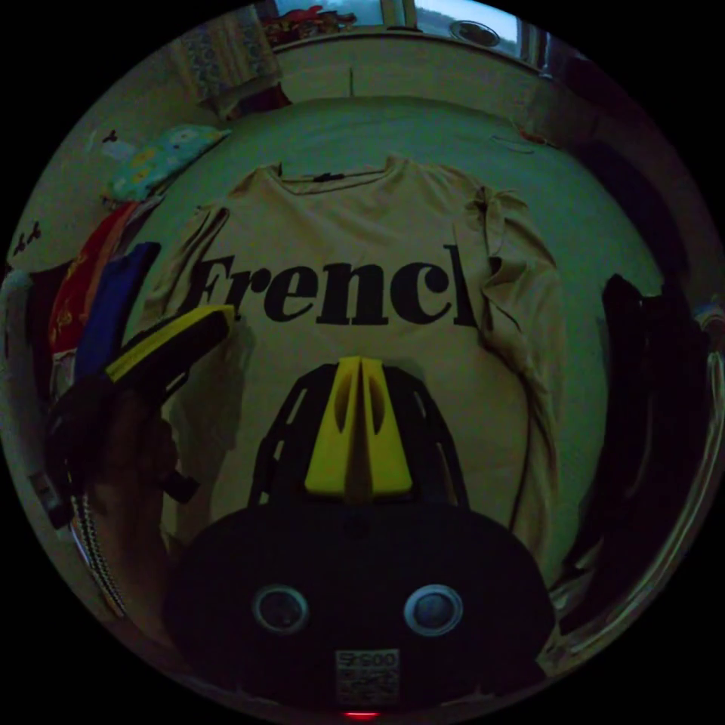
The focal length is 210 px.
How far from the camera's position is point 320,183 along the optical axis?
0.305m

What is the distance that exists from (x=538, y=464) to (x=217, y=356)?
1.390 feet

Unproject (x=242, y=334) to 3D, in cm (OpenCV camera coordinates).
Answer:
(-15.9, -4.5, 26.0)

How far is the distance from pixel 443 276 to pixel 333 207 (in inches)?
8.40

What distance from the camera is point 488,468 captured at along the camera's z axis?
0.187m

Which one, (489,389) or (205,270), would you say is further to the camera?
(205,270)

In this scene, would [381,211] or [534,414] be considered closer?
[534,414]

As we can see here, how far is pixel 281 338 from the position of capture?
25.2 cm

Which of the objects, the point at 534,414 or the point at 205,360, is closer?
the point at 534,414

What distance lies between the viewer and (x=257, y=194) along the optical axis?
1.036 ft

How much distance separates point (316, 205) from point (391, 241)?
153mm

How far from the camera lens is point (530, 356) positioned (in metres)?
0.194

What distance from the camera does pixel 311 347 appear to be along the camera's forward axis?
24.5 cm

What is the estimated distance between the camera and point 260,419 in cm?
23.2

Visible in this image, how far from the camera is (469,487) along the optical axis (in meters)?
0.186

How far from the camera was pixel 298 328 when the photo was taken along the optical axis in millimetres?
253

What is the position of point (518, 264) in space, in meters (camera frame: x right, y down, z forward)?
(0.197, -0.127, 0.202)

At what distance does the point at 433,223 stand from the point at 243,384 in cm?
35.0

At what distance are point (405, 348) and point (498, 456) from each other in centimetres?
15.8

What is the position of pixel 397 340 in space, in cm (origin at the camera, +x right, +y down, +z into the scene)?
(4.3, -3.0, 23.4)

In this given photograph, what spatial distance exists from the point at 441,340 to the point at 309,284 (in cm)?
18.2
